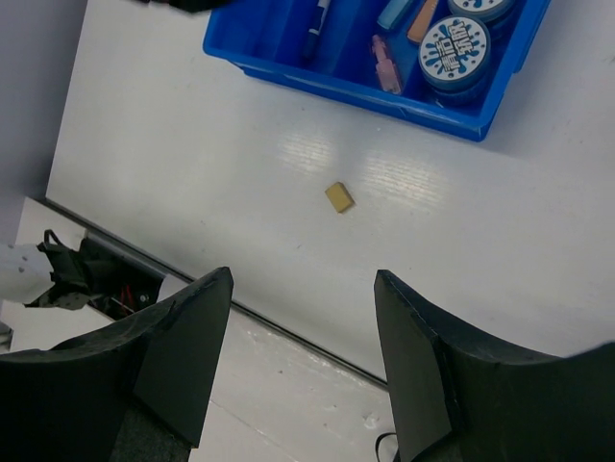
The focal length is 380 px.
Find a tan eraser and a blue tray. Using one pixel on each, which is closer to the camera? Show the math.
Tan eraser: at (338, 194), depth ≈ 46.2 cm
Blue tray: at (257, 34), depth ≈ 50.9 cm
Depths: 46.2 < 50.9
Answer: tan eraser
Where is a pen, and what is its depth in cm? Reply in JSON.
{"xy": [317, 23], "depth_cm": 46.6}
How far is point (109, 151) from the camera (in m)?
0.651
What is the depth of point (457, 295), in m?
0.414
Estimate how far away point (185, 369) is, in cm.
10.0
